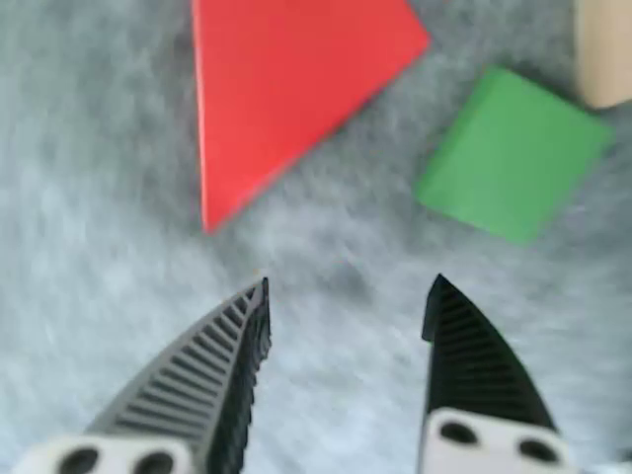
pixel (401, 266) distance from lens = 14.1cm
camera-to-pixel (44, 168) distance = 12.0cm
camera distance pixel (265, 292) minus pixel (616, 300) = -3.9cm
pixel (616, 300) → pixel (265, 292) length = 12.7cm
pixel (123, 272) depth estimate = 13.8cm
